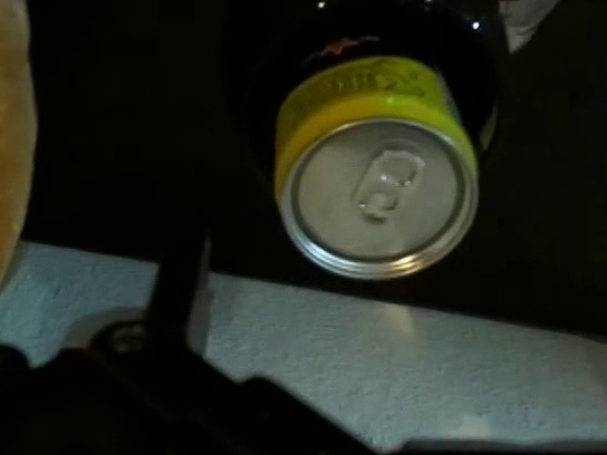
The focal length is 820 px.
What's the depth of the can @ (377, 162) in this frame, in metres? 0.217m
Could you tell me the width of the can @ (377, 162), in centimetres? 5.5cm
